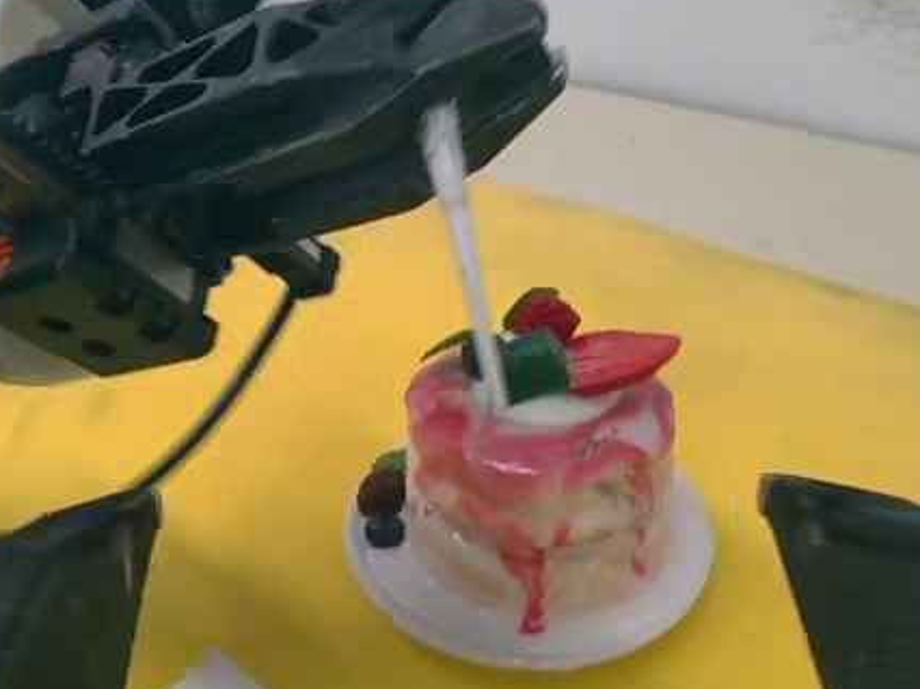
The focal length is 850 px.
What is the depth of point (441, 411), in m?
0.249
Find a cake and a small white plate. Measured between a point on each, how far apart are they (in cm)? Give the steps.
Cake: at (534, 510), depth ≈ 23.2 cm
Small white plate: at (471, 631), depth ≈ 25.3 cm
Difference in the image plane ≈ 4.1 cm
Depth difference = 25.3 - 23.2 = 2.1 cm
Total distance = sqrt(difference in the image plane^2 + depth difference^2) = sqrt(4.1^2 + 2.1^2) = 4.6 cm
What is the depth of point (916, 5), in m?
0.582
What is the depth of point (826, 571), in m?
0.087
